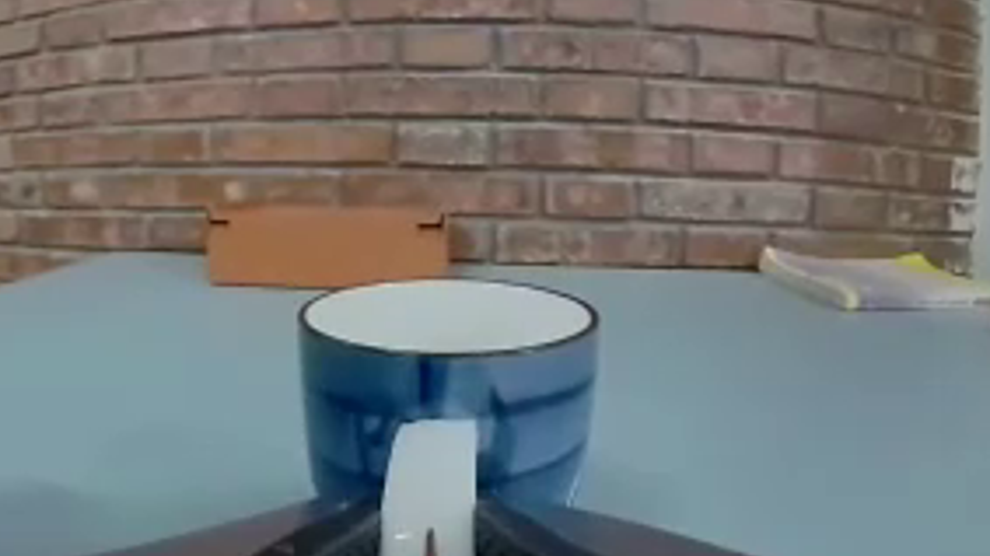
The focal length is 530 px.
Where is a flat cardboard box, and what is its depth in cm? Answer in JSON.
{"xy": [327, 250], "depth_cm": 49.9}
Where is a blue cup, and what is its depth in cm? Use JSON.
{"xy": [446, 368], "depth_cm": 11.1}
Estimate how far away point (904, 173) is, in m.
0.560
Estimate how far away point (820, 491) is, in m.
0.183
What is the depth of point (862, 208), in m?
0.574
